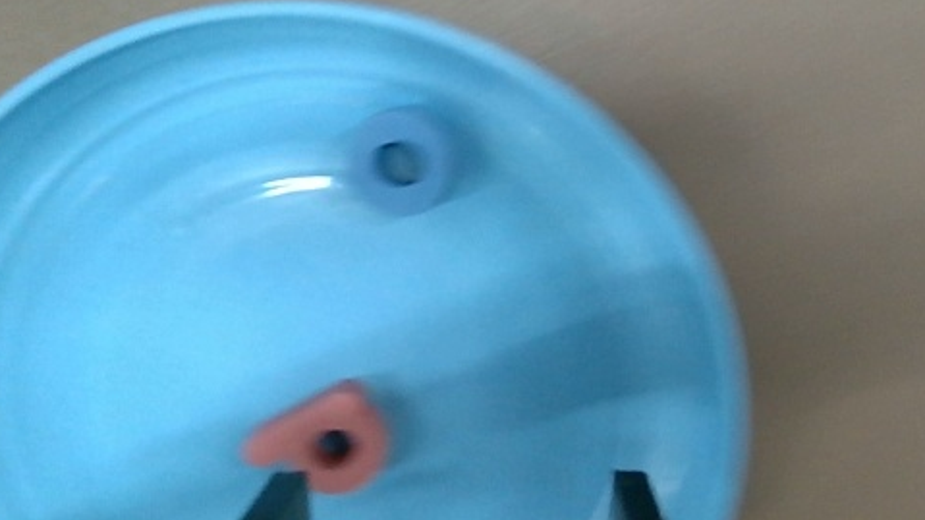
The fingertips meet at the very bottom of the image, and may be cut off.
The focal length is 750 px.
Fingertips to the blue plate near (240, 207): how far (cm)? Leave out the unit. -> 8.5
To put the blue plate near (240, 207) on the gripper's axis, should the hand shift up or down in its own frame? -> up
